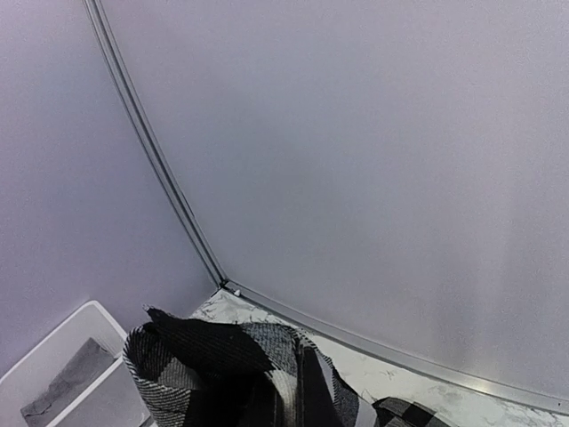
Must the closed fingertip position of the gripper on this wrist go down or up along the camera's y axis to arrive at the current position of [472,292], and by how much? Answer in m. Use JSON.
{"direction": "down", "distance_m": 0.041}

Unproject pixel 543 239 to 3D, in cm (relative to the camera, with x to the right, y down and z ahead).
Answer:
(24.4, 2.6, 20.6)

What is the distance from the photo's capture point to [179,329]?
80 millimetres

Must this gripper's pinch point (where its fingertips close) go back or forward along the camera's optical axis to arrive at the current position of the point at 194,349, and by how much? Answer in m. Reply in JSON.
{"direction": "back", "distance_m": 0.018}

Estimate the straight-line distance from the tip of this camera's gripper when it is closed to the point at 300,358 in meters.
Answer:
0.021

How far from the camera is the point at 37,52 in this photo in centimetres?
45.1

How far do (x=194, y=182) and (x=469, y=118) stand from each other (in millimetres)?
533

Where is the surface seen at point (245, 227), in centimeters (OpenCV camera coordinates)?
(-5.9, 3.0, 57.5)

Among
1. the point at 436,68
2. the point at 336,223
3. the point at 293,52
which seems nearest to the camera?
the point at 436,68

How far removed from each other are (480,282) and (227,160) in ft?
1.336

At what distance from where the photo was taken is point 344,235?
15.61 inches

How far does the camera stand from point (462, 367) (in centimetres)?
36.0

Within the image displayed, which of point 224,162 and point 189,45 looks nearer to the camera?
point 189,45

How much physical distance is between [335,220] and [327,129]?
12.3 cm

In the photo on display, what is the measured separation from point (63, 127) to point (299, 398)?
0.686 meters

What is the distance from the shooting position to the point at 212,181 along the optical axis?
1.867 ft

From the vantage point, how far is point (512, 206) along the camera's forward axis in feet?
0.715

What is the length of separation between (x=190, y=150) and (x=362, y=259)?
1.219ft

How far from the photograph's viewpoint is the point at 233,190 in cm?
53.2

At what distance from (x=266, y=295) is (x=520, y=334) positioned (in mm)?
530

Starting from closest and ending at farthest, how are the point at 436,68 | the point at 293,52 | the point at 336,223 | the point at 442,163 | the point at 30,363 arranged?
the point at 436,68 → the point at 442,163 → the point at 293,52 → the point at 336,223 → the point at 30,363

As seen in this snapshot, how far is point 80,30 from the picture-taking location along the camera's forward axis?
1.655 feet

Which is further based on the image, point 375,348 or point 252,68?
point 375,348

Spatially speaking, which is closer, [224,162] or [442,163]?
[442,163]

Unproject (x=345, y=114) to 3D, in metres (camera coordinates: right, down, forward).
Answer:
(0.070, -0.099, 0.298)

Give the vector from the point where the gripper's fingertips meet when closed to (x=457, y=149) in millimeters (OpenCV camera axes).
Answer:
(157, -106, 140)

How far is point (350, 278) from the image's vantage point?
1.434 feet
